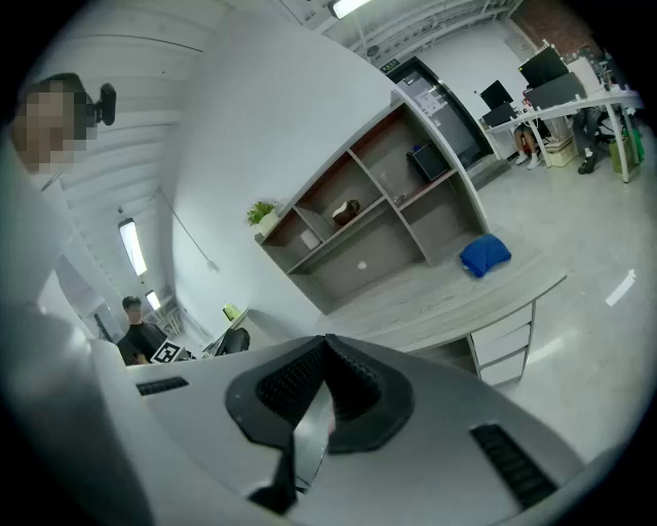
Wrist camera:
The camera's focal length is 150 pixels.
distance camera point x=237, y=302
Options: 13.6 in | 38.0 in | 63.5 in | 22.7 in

63.5 in

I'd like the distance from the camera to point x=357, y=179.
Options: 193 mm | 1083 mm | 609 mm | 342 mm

609 mm

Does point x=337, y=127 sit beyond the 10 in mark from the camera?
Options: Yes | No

Yes

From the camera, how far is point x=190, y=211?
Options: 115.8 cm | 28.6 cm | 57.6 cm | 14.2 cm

115.8 cm

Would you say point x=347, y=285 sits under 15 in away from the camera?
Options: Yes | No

No

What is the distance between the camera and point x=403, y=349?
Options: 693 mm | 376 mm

376 mm

